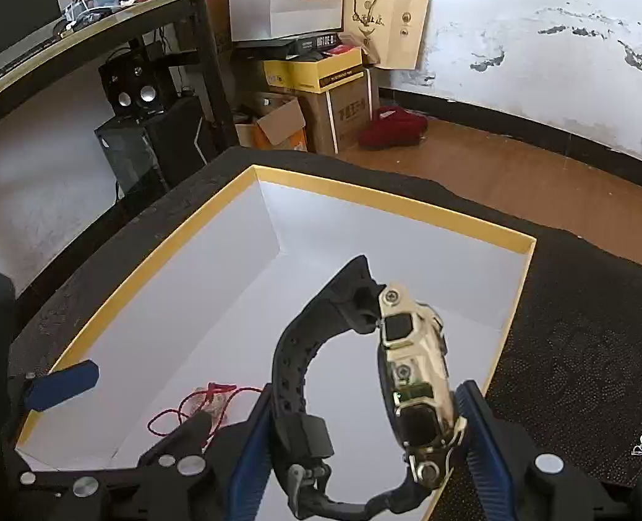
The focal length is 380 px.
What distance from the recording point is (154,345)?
282 millimetres

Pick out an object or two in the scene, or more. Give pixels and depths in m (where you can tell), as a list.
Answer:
- necklace (197,402)
- gold-and-black watch (413,381): 0.080 m

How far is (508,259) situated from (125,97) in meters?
1.103

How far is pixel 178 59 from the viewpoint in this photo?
34.36 inches

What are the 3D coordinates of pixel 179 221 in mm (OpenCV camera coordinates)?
(-188, -54, 477)

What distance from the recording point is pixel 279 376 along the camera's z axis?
10.4cm

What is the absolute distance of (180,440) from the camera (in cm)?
14.9

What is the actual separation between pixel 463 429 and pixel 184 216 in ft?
1.541

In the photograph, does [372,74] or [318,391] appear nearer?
[318,391]

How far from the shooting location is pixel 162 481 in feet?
0.220

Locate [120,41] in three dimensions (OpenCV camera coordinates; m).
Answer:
(-0.430, -0.459, 0.609)

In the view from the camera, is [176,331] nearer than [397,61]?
Yes

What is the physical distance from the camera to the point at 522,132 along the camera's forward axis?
1.307 meters

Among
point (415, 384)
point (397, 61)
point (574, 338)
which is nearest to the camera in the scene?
point (415, 384)

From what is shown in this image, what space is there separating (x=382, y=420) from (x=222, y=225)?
20.1 centimetres

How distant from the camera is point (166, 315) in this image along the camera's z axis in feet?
0.939

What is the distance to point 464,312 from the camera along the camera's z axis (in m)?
0.292

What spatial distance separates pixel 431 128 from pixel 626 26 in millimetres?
922
